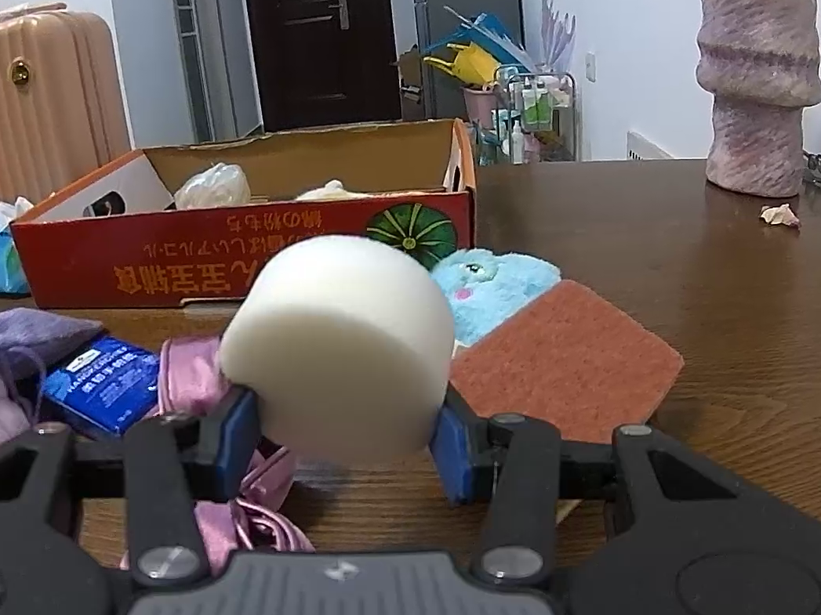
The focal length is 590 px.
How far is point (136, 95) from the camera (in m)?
2.796
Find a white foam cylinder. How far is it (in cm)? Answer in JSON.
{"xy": [343, 348], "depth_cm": 11.7}
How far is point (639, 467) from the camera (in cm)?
7.4
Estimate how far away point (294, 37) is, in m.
4.607
